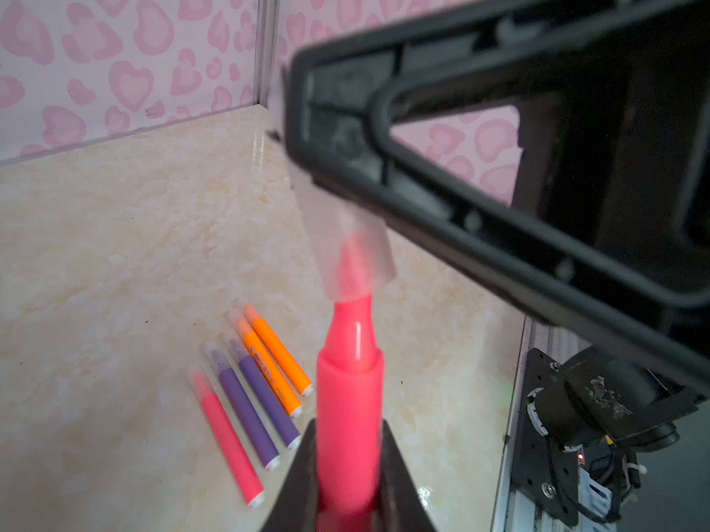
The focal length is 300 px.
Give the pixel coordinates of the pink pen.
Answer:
[349,391]

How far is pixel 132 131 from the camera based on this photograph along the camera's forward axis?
0.52 m

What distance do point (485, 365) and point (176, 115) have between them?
27.58 inches

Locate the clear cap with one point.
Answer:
[346,248]

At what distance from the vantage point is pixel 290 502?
0.186 ft

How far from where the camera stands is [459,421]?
1.175ft

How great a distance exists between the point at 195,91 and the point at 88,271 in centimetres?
43.2

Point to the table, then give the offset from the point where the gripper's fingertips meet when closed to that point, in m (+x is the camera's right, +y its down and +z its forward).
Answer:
(69,276), offset (-0.312, -0.040, 0.225)

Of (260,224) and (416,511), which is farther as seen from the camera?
(260,224)

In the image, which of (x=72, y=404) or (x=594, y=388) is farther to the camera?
(x=594, y=388)

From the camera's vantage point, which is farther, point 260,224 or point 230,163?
point 230,163

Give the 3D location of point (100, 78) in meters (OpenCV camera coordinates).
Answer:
(-0.398, -0.275, 0.453)

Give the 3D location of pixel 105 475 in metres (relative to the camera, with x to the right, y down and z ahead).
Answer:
(-0.200, 0.157, 0.232)

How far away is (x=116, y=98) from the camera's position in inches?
19.12

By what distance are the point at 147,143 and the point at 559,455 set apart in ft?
2.39

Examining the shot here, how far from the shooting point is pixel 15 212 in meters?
0.34

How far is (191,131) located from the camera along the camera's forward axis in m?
0.56

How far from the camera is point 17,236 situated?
0.33 meters

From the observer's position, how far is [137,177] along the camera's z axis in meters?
0.44

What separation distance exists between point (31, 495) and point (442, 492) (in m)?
0.34
